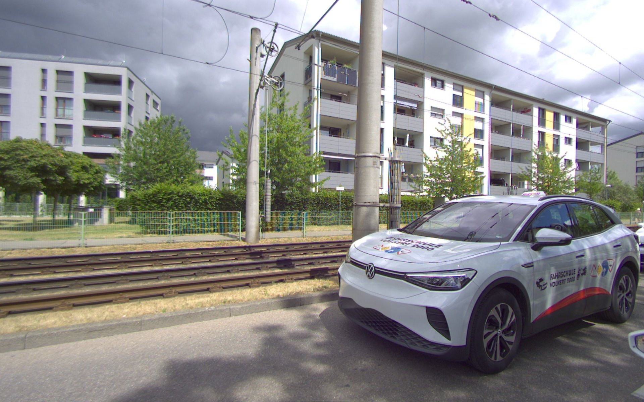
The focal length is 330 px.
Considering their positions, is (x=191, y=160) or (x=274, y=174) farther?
(x=191, y=160)

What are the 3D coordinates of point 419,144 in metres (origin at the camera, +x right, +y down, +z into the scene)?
(8.90, -5.36, 31.01)

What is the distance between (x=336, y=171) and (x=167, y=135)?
492 inches

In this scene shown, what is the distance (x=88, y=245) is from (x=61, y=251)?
2.66 feet

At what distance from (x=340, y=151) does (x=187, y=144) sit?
1141cm

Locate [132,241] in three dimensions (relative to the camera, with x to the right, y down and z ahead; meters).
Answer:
(-6.44, 1.24, 11.10)

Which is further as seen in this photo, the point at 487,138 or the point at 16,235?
the point at 487,138

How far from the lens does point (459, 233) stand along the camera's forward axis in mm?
3526

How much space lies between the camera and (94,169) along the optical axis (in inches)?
802

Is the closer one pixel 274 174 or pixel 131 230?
pixel 131 230

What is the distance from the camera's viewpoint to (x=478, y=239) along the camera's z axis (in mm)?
3141

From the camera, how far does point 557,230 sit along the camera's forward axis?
3.25m

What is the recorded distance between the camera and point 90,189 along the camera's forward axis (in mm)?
19905

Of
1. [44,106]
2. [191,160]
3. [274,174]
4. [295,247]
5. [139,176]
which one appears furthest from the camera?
[44,106]

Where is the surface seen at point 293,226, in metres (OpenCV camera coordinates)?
(-1.57, 1.14, 16.95)

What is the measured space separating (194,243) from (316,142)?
15.4m

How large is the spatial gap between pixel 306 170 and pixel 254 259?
9180 millimetres

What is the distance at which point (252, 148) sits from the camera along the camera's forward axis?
1252 centimetres

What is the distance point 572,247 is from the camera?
3.65 meters

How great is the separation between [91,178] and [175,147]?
5.61m

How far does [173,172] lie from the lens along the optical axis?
71.1 feet

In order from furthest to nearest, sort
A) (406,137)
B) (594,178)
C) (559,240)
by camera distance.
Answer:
(594,178) > (406,137) > (559,240)

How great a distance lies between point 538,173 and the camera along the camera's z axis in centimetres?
3375
